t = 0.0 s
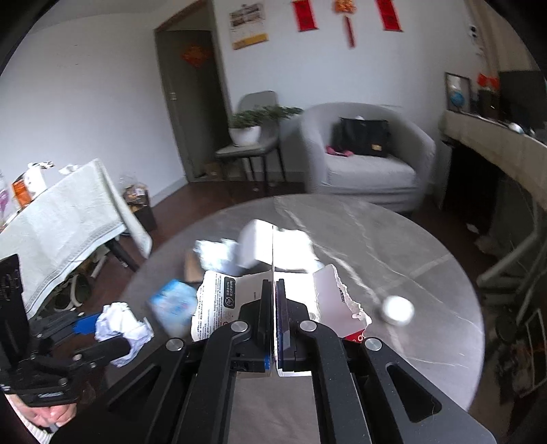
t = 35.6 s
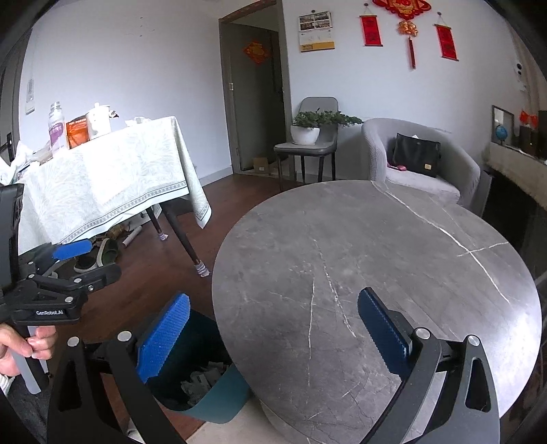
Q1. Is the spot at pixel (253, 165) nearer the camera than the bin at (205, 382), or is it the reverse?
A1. The bin at (205, 382) is nearer the lens.

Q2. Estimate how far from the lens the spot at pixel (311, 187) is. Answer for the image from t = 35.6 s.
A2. It's 409 mm away.

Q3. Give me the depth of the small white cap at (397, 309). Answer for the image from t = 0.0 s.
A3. I'd say 169 mm.

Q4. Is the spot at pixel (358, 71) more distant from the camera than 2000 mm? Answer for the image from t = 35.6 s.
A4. nope

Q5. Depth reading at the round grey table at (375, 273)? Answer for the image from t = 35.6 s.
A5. Around 193 mm.

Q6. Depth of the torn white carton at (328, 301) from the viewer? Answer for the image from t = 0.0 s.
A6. About 121 mm from the camera.

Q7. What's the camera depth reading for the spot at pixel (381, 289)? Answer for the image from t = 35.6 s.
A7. It's 174 mm away.

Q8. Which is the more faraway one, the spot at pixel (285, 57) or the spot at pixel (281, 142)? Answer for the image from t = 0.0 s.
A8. It would be the spot at pixel (281, 142).

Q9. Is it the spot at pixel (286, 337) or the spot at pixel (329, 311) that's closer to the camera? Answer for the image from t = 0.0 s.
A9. The closer one is the spot at pixel (286, 337).

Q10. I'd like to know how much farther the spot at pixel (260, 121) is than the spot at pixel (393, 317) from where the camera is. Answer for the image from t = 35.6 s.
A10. Something like 2331 mm.

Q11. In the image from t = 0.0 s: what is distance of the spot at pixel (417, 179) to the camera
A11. Somewhere near 873 mm.

